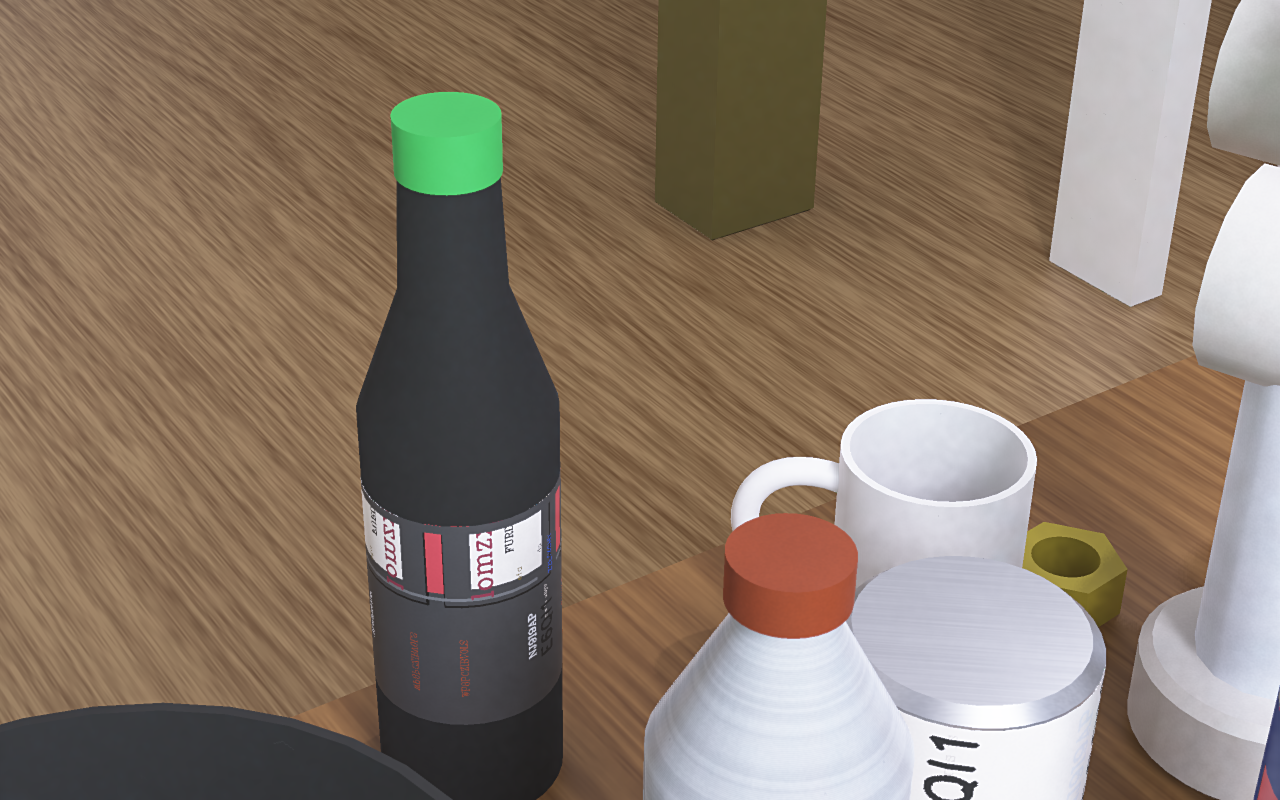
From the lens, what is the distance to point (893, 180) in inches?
95.75

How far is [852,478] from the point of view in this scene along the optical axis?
68.7 cm

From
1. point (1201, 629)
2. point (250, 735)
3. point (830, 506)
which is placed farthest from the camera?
point (830, 506)

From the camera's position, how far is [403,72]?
2688mm

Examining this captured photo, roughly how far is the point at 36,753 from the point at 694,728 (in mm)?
174

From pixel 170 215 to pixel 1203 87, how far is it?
1338 millimetres

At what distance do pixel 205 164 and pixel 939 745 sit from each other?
2.03 m

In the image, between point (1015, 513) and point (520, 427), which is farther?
point (1015, 513)

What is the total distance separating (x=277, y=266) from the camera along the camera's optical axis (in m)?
2.23

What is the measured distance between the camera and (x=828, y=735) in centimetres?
46.2

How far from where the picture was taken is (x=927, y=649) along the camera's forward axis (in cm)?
55.3

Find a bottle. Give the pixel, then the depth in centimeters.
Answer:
(461, 479), 58.1 centimeters

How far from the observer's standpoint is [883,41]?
2.80m

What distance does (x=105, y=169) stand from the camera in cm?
243.1

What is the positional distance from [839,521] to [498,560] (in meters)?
0.15

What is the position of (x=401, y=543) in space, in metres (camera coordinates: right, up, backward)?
(-0.070, -0.042, -0.599)

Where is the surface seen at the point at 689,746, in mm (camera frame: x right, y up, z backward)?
(11, -80, -471)

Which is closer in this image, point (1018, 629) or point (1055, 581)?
point (1018, 629)
